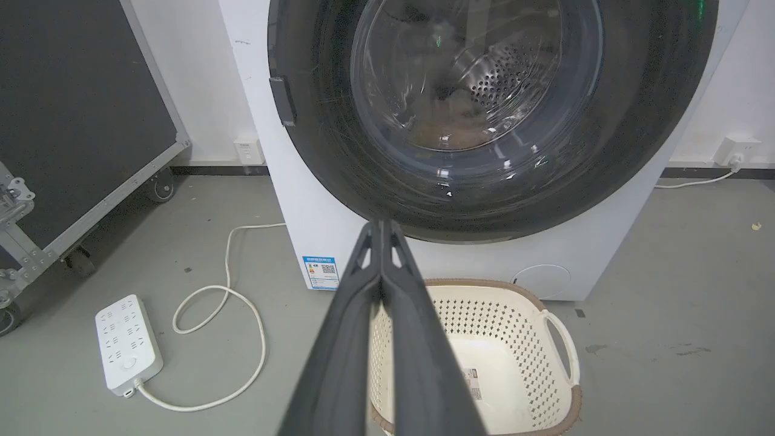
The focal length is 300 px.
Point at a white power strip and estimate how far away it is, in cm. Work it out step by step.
Pixel: (133, 361)
Endpoints: (101, 355), (154, 337)
Apparent size = sqrt((154 - 101)**2 + (355 - 337)**2) = 56 px
Actual size ~ 11.0 cm
Distance from the camera = focal length * actual size / apparent size = 300 * 11.0 / 56 = 58.9 cm
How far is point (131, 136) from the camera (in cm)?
86.3
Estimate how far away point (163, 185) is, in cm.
104.7
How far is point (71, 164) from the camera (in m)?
0.697
